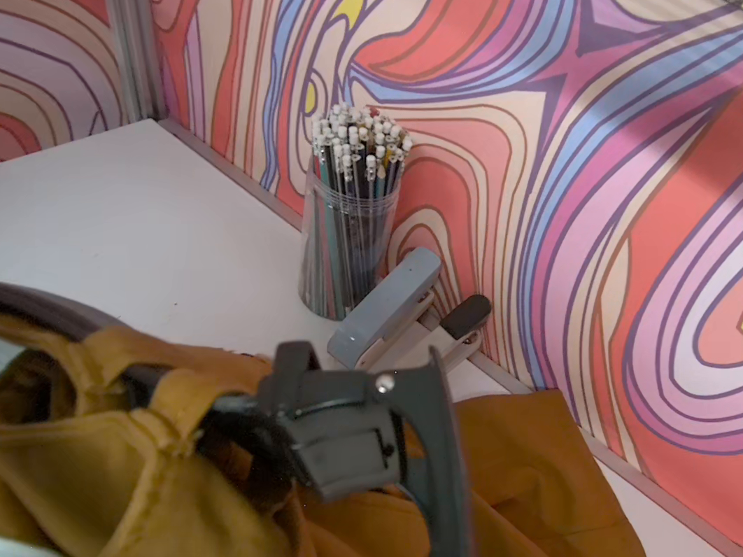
The distance between the lens and the pencil cup is 42.6 centimeters.
The real-world width of the pencil cup is close to 8.0 centimeters.
